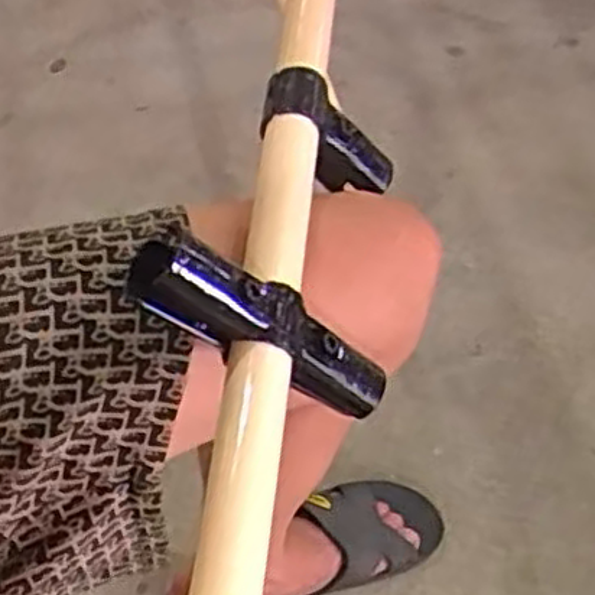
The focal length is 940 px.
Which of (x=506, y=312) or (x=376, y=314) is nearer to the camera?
(x=376, y=314)

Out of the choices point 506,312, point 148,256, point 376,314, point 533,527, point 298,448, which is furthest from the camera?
point 506,312

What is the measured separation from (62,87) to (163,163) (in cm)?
16.3

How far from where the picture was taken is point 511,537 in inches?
36.94

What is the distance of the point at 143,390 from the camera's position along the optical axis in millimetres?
438

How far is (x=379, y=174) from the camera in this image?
519 millimetres

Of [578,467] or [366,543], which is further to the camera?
[578,467]

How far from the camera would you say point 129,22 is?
4.049 ft

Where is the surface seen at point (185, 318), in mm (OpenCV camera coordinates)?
(-47, 9, 394)

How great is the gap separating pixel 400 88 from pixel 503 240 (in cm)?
25.9

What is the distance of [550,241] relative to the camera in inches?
46.47

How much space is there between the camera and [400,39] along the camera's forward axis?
1368mm

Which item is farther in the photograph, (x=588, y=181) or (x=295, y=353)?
(x=588, y=181)

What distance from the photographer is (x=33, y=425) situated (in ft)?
1.378

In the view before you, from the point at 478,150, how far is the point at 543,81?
5.47 inches

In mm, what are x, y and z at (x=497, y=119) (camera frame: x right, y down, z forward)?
(249, -224, 1251)

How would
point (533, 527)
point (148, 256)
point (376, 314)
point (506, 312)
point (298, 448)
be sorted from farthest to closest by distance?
point (506, 312) > point (533, 527) > point (298, 448) > point (376, 314) > point (148, 256)

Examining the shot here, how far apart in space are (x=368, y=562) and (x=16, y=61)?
76.6 centimetres

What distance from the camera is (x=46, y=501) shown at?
45.0 cm

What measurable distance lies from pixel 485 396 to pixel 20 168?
1.979 feet

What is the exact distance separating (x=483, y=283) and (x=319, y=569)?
1.467 ft

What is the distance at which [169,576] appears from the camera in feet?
2.783

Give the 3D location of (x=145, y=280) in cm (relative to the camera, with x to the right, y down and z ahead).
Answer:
(-6.3, -0.7, 38.3)
